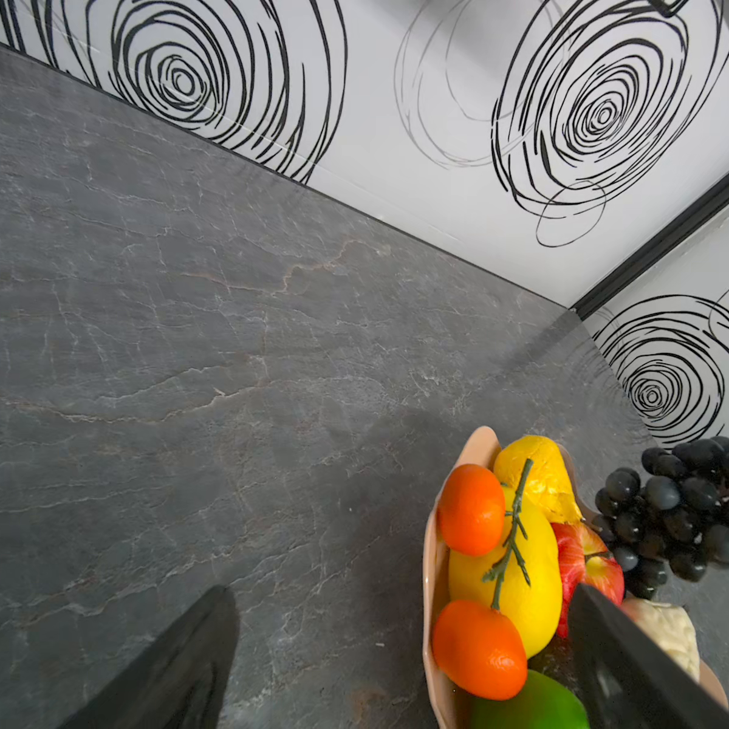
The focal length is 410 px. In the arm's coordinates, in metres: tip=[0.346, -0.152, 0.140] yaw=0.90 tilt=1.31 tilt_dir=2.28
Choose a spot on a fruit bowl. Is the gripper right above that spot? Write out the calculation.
Fruit bowl: at (447, 697)
Where the gripper would land: (218, 698)
Offset right in the picture: about 0.085 m
Offset up in the picture: about 0.000 m
Picture right, in the arm's axes = (cos(yaw), sin(yaw)) = (cos(0.90), sin(0.90)) = (0.622, 0.783)
Picture up, in the arm's axes = (-sin(yaw), cos(yaw)) = (-0.783, 0.622)
Move = offset right * picture right + offset up * picture up = 0.085 * (0.622, 0.783) + 0.000 * (-0.783, 0.622) = (0.053, 0.067) m
New position = tip + move = (0.346, -0.152) + (0.053, 0.067) = (0.399, -0.085) m
Length of the move = sqrt(0.053^2 + 0.067^2) = 0.085 m
Lined up (within 0.02 m)? 0.085 >= 0.02, so no
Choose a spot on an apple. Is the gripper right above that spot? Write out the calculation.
Apple: at (588, 565)
Where the gripper would land: (218, 698)
Offset right in the picture: about 0.181 m
Offset up in the picture: about 0.065 m
Picture right, in the arm's axes = (cos(yaw), sin(yaw)) = (cos(0.90), sin(0.90)) = (0.622, 0.783)
Picture up, in the arm's axes = (-sin(yaw), cos(yaw)) = (-0.783, 0.622)
Move = offset right * picture right + offset up * picture up = 0.181 * (0.622, 0.783) + 0.065 * (-0.783, 0.622) = (0.062, 0.182) m
New position = tip + move = (0.346, -0.152) + (0.062, 0.182) = (0.408, 0.030) m
Length of the move = sqrt(0.062^2 + 0.182^2) = 0.192 m
Lined up (within 0.02 m)? 0.192 >= 0.02, so no
